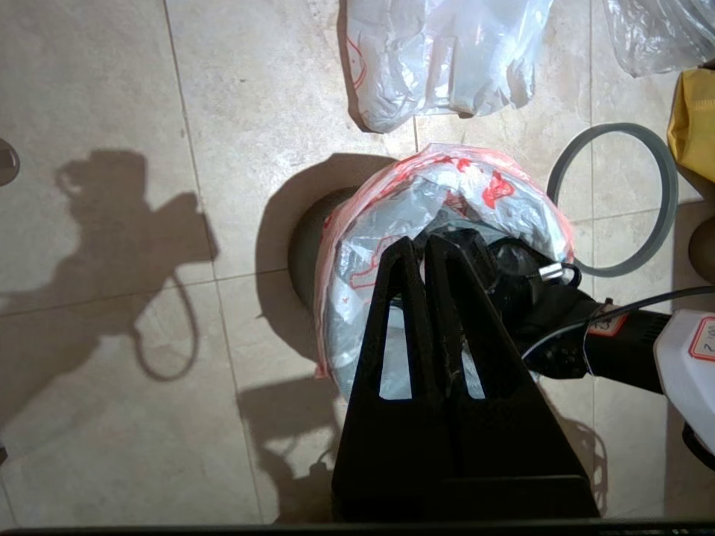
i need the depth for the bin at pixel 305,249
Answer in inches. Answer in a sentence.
The picture puts the bin at pixel 305,249 at a depth of 26.3 in.
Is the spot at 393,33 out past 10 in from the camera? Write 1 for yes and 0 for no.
1
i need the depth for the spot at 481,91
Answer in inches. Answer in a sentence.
The spot at 481,91 has a depth from the camera of 24.5 in.
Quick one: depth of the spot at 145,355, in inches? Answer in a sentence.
From the lens, the spot at 145,355 is about 26.7 in away.
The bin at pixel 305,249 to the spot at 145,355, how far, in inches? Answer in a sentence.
Measured point to point, the bin at pixel 305,249 and the spot at 145,355 are 10.5 in apart.
